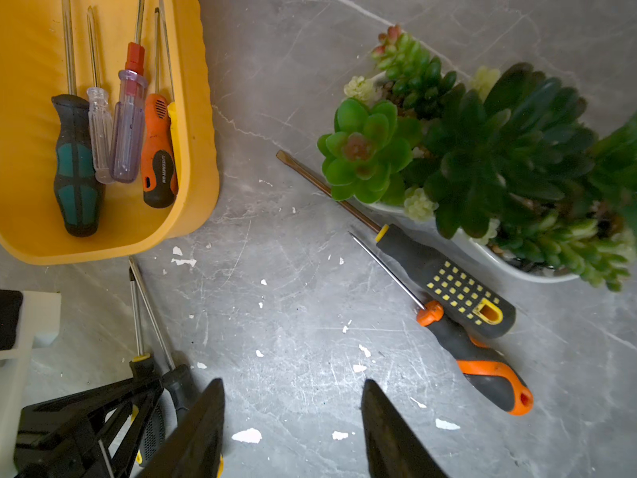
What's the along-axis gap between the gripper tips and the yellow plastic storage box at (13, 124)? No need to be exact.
7 inches
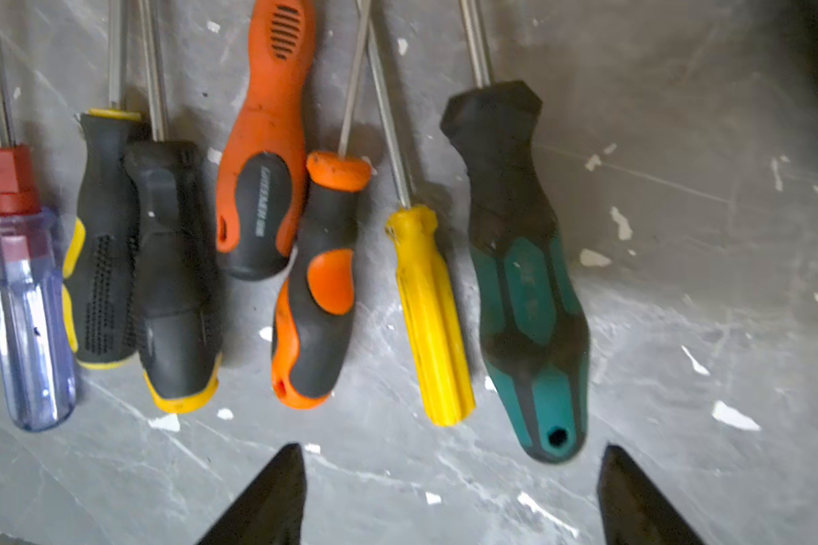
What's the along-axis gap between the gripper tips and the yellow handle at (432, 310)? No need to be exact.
2 inches
